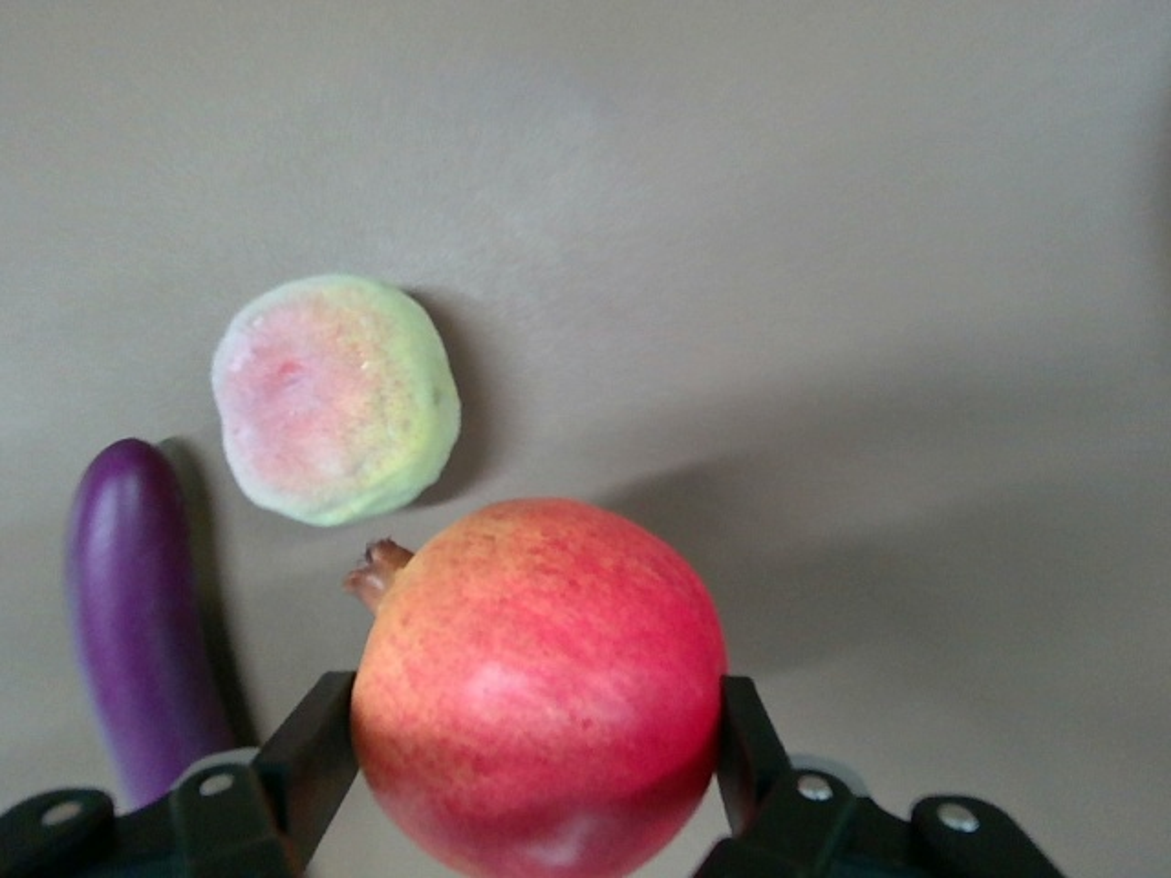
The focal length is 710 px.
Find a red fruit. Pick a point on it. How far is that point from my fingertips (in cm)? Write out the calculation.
Where the fingertips would meet: at (543, 699), depth ≈ 16.4 cm
Red fruit: at (535, 714), depth ≈ 12.1 cm
Ahead = object depth - fingertip depth = 12.1 - 16.4 = -4.3 cm
Right of the fingertips ≈ 0.1 cm
Down from the fingertips ≈ -1.3 cm
Straight-line distance = √(ahead² + right² + down²) = √((-4.3)² + 0.1² + (-1.3)²) = 4.5 cm
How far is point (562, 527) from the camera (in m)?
0.143
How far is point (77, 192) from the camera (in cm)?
26.4
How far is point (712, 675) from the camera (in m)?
0.139
